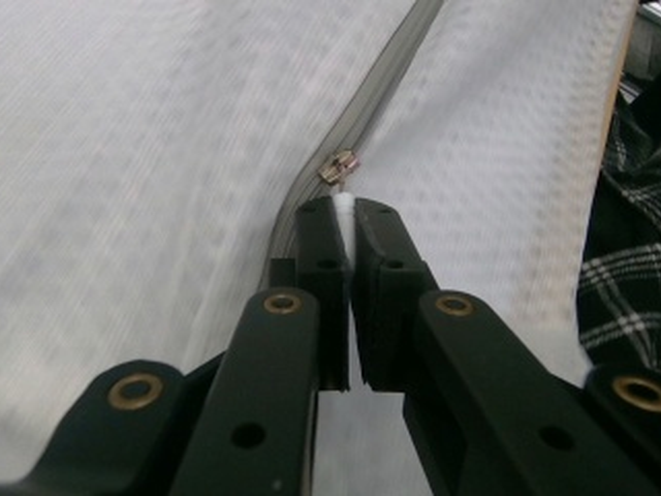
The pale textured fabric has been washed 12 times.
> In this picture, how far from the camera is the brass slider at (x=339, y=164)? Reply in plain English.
It's about 12.7 centimetres away.
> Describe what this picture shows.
A black two-fingered gripper is at a zipper's pull tab above pale textured fabric, with dark plaid fabric at the right edge.
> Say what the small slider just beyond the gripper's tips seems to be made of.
It seems to be made of metal.
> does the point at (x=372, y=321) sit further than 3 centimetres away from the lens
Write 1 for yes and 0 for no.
1
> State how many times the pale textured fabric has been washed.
12 times
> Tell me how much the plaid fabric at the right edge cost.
I can't tell its price from the photo.
